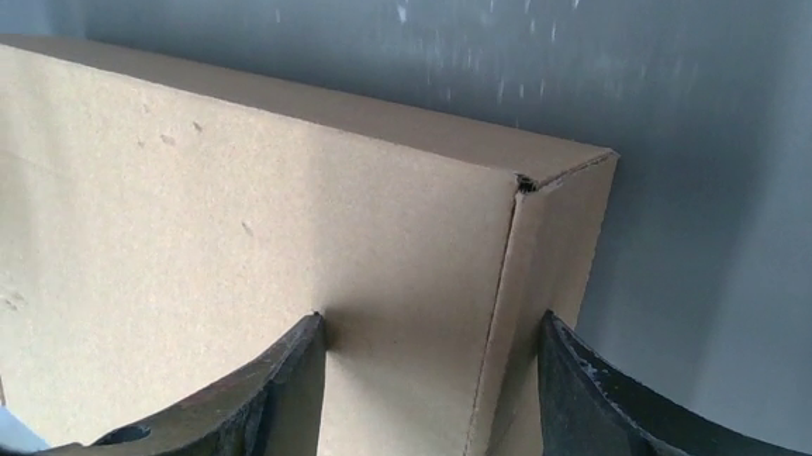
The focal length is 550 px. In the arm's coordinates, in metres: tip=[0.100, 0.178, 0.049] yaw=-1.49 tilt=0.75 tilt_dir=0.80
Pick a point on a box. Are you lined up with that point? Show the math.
Box: at (189, 204)
Spot straight below the gripper: (436, 327)
Gap right in the picture ≈ -0.074 m
Gap up in the picture ≈ 0.027 m
Picture right, in the arm's axes = (cos(yaw), sin(yaw)) = (cos(-1.49), sin(-1.49)) = (0.081, -0.997)
Picture up, in the arm's axes = (-sin(yaw), cos(yaw)) = (0.997, 0.081)
Move = gap right · picture right + gap up · picture up = -0.074 · (0.081, -0.997) + 0.027 · (0.997, 0.081) = (0.021, 0.076) m
Goal = tip + move = (0.100, 0.178) + (0.021, 0.076) = (0.121, 0.254) m
Length of the move = √(0.021² + 0.076²) = 0.079 m
Lined up (within 0.02 m)? 0.079 ≥ 0.02, so no
